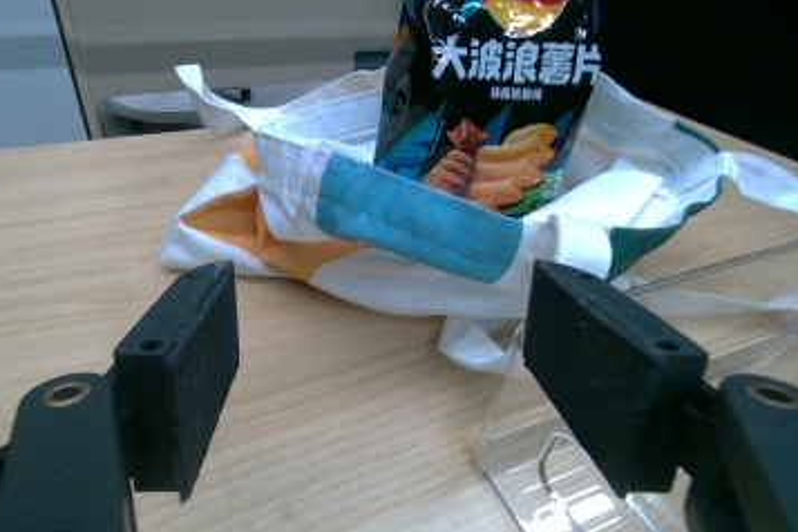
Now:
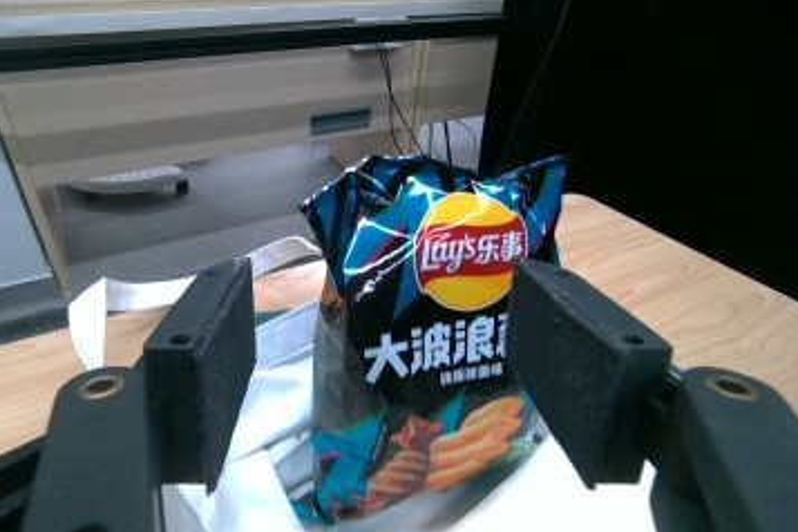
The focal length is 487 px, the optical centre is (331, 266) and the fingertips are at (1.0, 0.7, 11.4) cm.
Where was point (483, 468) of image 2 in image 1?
[517, 196]
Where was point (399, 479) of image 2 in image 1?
[449, 180]
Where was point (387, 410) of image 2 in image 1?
[446, 106]
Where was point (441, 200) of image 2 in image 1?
out of view
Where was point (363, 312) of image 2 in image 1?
[433, 15]
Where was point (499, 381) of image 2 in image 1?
[538, 106]
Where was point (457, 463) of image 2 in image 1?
[497, 179]
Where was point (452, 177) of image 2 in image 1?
out of view
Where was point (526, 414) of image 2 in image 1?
[557, 149]
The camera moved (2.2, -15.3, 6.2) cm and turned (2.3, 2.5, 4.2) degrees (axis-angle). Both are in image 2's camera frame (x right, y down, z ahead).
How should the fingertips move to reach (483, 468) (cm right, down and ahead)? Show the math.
Match in image 1: (517, 196)
Lens distortion: small
Without the rotation = (517, 196) rotated by (-2.3, -2.5, -4.2) degrees = (487, 204)
Disparity in y = 204 - 468 = -264 px
Pixels from centre = 204 - 266 = -62 px
Depth = (focal length * move down - pixels from centre * move ahead) / disparity = (487 * (-15.3) - (-62) * 6.2) / (-264) = (-7451.1 - (-384.4)) / (-264) = -7066.7 / (-264) = 26.8 cm
Right of the camera = (x - centre x) * depth / focal length = (483 - 331) * 26.8 / 487 = 8.4 cm
Down from the camera = (y - centre y) * depth / focal length = (468 - 266) * 26.8 / 487 = 11.1 cm
From the fingertips = (right, down, depth) - fingertips = (8.4, 11.1, 26.8) - (1.0, 0.7, 11.4) = (7.4, 10.4, 15.4) cm
Is that point where the fingertips would close? no
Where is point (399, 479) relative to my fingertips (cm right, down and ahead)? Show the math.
Match in image 1: (449, 180)
Lens distortion: small
Without the rotation = (449, 180) rotated by (-2.3, -2.5, -4.2) degrees = (420, 193)
Disparity in y = 193 - 479 = -286 px
Pixels from centre = 193 - 266 = -73 px
Depth = (focal length * move down - pixels from centre * move ahead) / disparity = (487 * (-15.3) - (-73) * 6.2) / (-286) = (-7451.1 - (-452.6)) / (-286) = -6998.5 / (-286) = 24.5 cm
Right of the camera = (x - centre x) * depth / focal length = (399 - 331) * 24.5 / 487 = 3.4 cm
Down from the camera = (y - centre y) * depth / focal length = (479 - 266) * 24.5 / 487 = 10.7 cm
From the fingertips = (right, down, depth) - fingertips = (3.4, 10.7, 24.5) - (1.0, 0.7, 11.4) = (2.4, 10.0, 13.1) cm
Is that point where the fingertips would close? no
